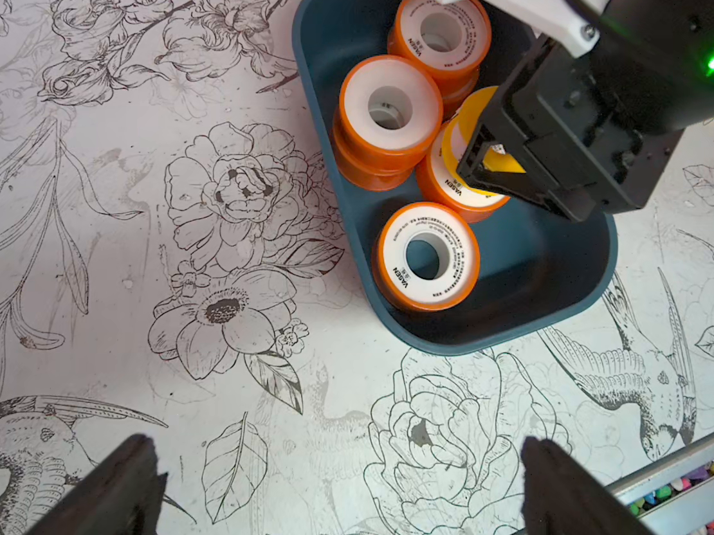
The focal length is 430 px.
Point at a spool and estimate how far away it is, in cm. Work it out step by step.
Position in the image: (417, 290)
Opposite edges: (426, 202), (426, 311)
Span in the image = 311 - 202 = 109 px
Physical span ≈ 6.9 cm
Distance = focal length × physical span / span in the image = 430 × 6.9 / 109 = 27.2 cm
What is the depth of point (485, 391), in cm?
29.9
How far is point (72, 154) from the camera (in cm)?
31.5
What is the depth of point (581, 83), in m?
0.182
